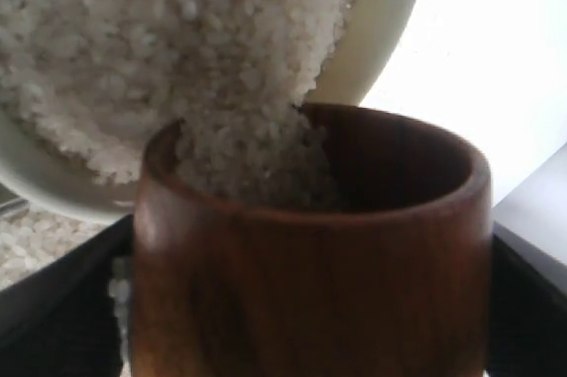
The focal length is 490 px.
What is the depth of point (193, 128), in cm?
11.3
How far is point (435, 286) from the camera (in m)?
0.076
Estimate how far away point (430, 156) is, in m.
0.119
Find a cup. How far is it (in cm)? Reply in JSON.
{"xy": [311, 250], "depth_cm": 6.8}
